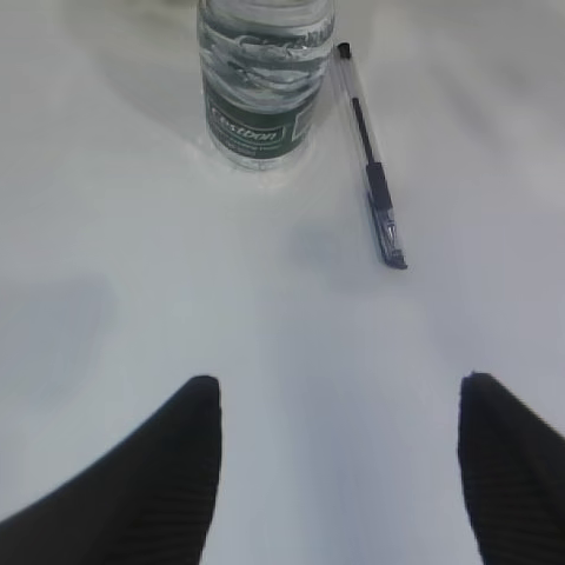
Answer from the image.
<question>If the bottle at [264, 47] tows the pen at [379, 197] behind it, which way is the pair heading in the image, right or left?</question>
<answer>left</answer>
<question>With x counting up from the image's left edge, would assigning the pen at [379, 197]'s x to the bottle at [264, 47] by mistake give an x that is too large or too small?</question>
<answer>too large</answer>
<question>Would the pen at [379, 197] need a longer hook than the bottle at [264, 47] to pull it in to the camera?</question>
<answer>yes</answer>
